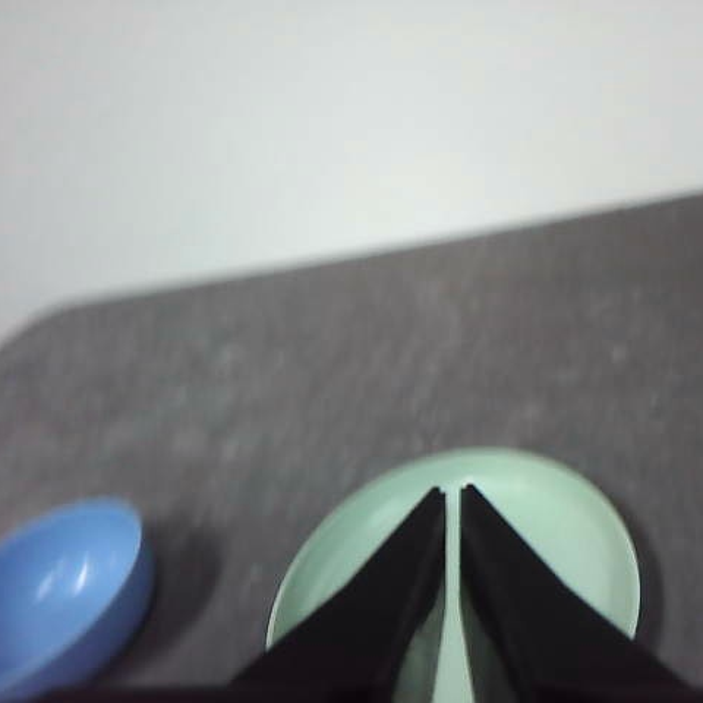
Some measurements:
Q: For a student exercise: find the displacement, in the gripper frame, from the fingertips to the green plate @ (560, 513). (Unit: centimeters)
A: 6.5 cm to the right, 15.9 cm down, 22.4 cm forward
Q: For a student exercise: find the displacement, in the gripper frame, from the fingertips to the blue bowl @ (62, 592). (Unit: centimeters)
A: 26.6 cm to the left, 24.8 cm down, 26.0 cm forward
